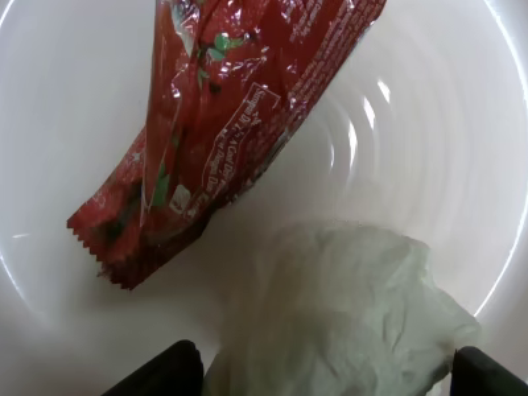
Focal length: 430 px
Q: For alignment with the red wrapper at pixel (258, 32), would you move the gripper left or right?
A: Left.
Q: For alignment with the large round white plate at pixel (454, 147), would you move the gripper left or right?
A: Right.
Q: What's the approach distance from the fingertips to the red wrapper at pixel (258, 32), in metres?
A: Approximately 0.032m.
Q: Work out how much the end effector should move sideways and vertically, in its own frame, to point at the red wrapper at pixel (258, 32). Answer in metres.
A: Left 0.015m, up 0.066m.
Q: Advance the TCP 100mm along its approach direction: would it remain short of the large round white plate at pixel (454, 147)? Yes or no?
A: No.
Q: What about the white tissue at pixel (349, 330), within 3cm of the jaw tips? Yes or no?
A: Yes.
